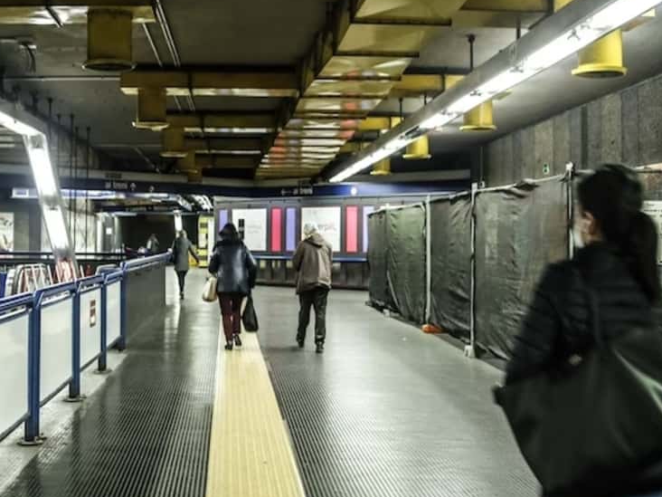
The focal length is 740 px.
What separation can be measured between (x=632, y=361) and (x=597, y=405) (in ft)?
0.45

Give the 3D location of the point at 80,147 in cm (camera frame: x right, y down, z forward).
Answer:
(-666, -270, 1909)

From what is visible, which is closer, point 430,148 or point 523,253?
point 523,253

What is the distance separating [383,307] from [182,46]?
23.5ft

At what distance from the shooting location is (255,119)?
1424 centimetres

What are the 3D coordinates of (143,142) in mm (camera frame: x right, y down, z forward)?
(-4932, -2783, 19015)

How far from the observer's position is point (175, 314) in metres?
13.8

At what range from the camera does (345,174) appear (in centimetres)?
1959

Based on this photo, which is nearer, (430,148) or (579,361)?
(579,361)

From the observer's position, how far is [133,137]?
59.6ft

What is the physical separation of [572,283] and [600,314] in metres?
0.10

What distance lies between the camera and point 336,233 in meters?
21.5

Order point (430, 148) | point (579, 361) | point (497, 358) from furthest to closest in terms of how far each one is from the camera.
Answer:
point (430, 148), point (497, 358), point (579, 361)

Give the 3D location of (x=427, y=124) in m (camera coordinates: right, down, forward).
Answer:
(1.41, -1.84, 11.16)

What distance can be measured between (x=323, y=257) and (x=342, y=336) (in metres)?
1.86

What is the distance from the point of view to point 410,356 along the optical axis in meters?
9.20

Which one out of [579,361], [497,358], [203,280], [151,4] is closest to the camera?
[579,361]

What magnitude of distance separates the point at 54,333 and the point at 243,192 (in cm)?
1883

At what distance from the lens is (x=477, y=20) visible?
7.94 metres

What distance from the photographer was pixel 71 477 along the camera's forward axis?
4384 millimetres

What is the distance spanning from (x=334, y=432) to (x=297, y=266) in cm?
414

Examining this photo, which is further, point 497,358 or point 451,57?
point 451,57

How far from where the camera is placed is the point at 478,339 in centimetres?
913
